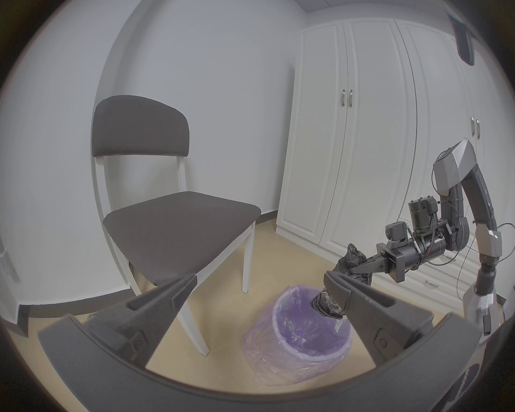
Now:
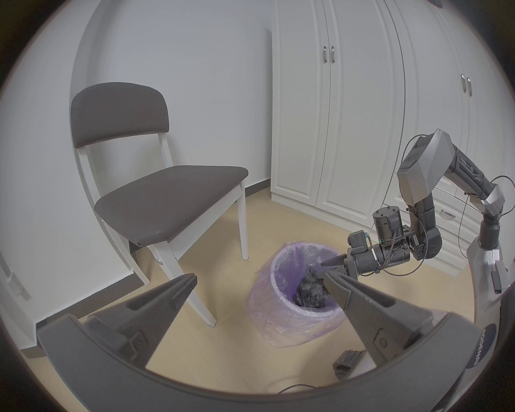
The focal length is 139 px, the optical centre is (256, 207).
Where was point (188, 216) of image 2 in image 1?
[204, 260]
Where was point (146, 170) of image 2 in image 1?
[158, 188]
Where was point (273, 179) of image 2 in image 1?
[280, 213]
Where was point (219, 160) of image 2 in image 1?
[231, 188]
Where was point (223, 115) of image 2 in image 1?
[240, 145]
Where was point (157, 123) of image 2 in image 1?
[178, 146]
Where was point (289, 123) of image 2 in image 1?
[302, 161]
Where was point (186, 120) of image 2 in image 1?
[205, 145]
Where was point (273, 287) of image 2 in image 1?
[274, 329]
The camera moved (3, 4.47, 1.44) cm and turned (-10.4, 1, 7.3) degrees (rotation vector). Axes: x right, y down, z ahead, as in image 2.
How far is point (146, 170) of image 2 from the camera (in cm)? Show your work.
Match in image 1: (158, 188)
Lens distortion: too large to triangulate
Depth by eye ~ 59.1 cm
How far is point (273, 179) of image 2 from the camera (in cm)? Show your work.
Match in image 1: (280, 213)
Lens distortion: small
With the camera's turn undone = (280, 213) rotated by (10.4, -1, -7.3) degrees = (277, 185)
Parallax in y = 185 - 179 = 6 px, too small to triangulate
Depth by eye ~ 107.7 cm
